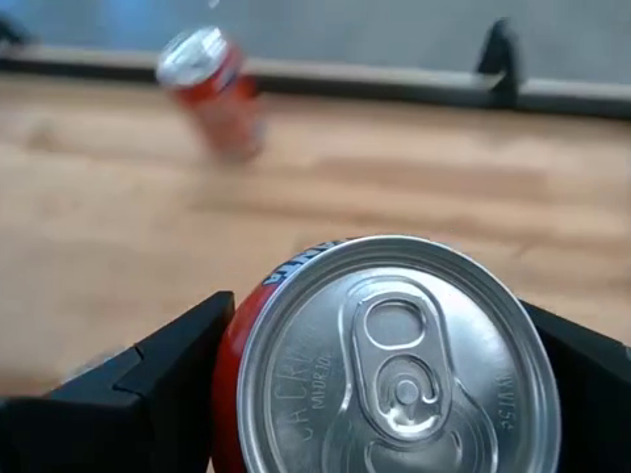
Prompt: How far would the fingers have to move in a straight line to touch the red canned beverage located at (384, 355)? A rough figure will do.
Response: About 4 centimeters straight-line.

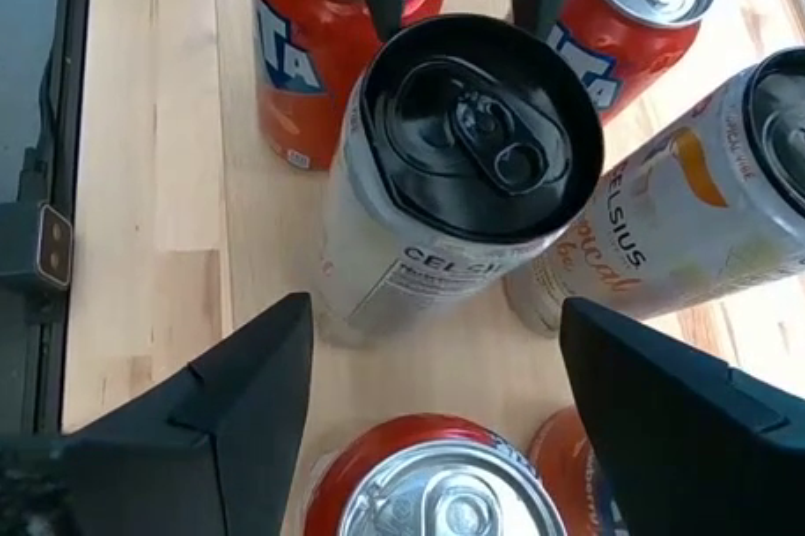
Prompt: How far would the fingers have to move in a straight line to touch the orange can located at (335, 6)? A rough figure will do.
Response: About 11 centimeters straight-line.

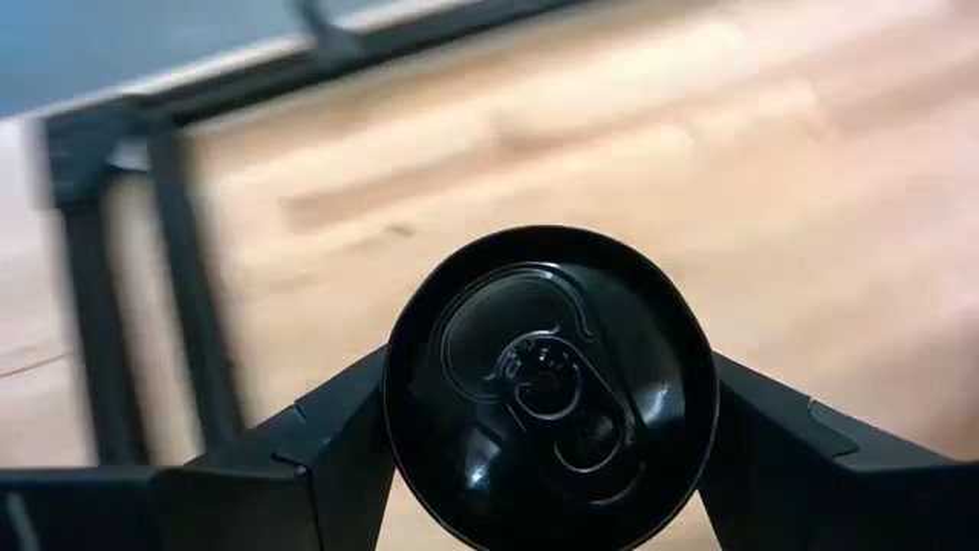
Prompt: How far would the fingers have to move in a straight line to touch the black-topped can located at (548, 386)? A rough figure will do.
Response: About 3 centimeters straight-line.

